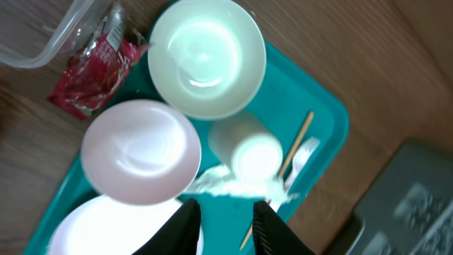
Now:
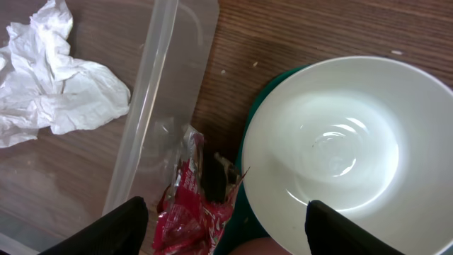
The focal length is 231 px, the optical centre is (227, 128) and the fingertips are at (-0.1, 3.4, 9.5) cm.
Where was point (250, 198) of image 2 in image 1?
[151, 63]
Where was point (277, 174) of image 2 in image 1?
[167, 62]
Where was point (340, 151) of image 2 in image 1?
[208, 59]
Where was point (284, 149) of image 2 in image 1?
[176, 47]
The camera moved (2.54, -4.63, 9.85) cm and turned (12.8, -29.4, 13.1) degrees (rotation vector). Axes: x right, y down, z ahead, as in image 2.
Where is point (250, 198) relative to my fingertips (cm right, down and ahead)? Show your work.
In image 1: (151, 63)
Lens distortion: small
Without the rotation = (151, 63) rotated by (-12.8, 29.4, -13.1) degrees = (267, 123)
Shift in y = 123 - 198 = -75 px
Pixels from centre = 123 - 128 = -5 px
Depth = (focal length * move down - pixels from centre * move ahead) / shift = (231 * (-4.63) - (-5) * 9.85) / (-75) = (-1069.53 - (-49.25)) / (-75) = -1020.28 / (-75) = 13.6 cm
Right of the camera = (x - centre x) * depth / focal length = (250 - 227) * 13.6 / 231 = 1.4 cm
Down from the camera = (y - centre y) * depth / focal length = (198 - 128) * 13.6 / 231 = 4.1 cm
From the fingertips = (right, down, depth) - fingertips = (1.4, 4.1, 13.6) - (-0.1, 3.4, 9.5) = (1.5, 0.7, 4.1) cm
Between the fingers? no
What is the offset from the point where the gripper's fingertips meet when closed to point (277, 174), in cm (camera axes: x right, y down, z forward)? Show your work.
In image 1: (167, 62)
Lens distortion: small
Without the rotation = (167, 62) rotated by (-12.8, 29.4, -13.1) degrees = (281, 117)
Shift in y = 117 - 174 = -57 px
Pixels from centre = 117 - 128 = -11 px
Depth = (focal length * move down - pixels from centre * move ahead) / shift = (231 * (-4.63) - (-11) * 9.85) / (-57) = (-1069.53 - (-108.35)) / (-57) = -961.18 / (-57) = 16.9 cm
Right of the camera = (x - centre x) * depth / focal length = (277 - 227) * 16.9 / 231 = 3.7 cm
Down from the camera = (y - centre y) * depth / focal length = (174 - 128) * 16.9 / 231 = 3.4 cm
From the fingertips = (right, down, depth) - fingertips = (3.7, 3.4, 16.9) - (-0.1, 3.4, 9.5) = (3.8, 0.0, 7.4) cm
Between the fingers? no
